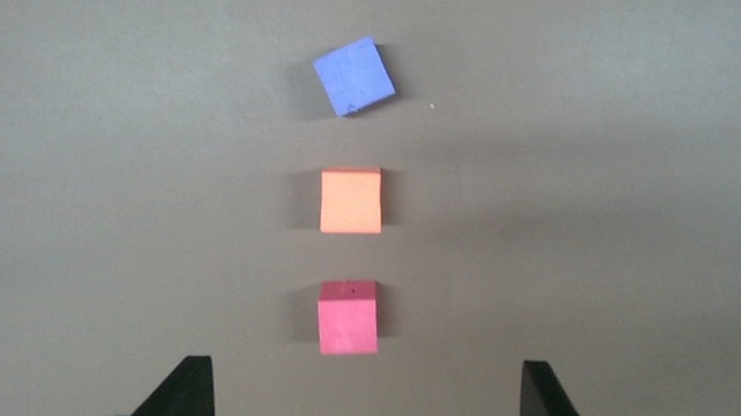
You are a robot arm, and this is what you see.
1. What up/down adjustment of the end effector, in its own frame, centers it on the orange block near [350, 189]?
3.3 centimeters up
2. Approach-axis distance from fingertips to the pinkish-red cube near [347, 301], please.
37.2 centimeters
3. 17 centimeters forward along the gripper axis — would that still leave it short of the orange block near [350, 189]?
yes
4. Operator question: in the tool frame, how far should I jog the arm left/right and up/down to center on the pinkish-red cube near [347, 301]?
4.6 centimeters left; 8.4 centimeters down
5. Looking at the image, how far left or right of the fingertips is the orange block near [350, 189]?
4.1 centimeters left
